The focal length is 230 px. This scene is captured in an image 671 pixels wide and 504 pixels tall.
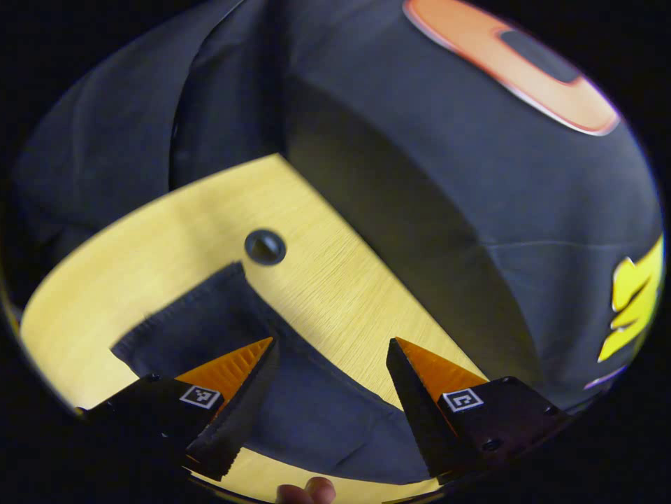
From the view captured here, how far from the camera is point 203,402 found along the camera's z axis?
0.06m

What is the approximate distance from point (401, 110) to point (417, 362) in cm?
24.5

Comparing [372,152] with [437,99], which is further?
[372,152]

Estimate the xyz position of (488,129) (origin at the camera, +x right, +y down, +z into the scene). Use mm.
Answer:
(145, -134, 145)

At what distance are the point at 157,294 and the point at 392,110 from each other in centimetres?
41.1

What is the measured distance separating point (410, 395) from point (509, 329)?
0.948 ft

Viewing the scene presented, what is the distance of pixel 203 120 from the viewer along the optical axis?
313mm

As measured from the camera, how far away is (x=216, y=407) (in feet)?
0.19

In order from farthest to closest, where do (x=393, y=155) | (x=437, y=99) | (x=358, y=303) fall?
(x=358, y=303) → (x=393, y=155) → (x=437, y=99)

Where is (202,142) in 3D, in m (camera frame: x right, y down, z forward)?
(-0.286, -0.267, 0.362)

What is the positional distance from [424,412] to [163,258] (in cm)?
39.0

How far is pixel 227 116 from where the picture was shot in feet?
0.99

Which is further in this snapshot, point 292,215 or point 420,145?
point 292,215

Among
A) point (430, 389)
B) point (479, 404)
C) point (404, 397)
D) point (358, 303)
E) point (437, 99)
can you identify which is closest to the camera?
point (479, 404)

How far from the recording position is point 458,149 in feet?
0.57

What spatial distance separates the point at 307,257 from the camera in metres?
0.38

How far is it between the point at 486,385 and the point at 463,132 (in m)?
0.23

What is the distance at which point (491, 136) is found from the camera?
0.15 meters

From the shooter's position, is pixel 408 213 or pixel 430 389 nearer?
pixel 430 389

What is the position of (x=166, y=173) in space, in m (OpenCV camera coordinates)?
(-0.418, -0.222, 0.400)

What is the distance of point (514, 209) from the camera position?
0.560ft

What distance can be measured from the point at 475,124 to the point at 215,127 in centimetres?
43.1

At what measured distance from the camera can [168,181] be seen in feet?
1.40
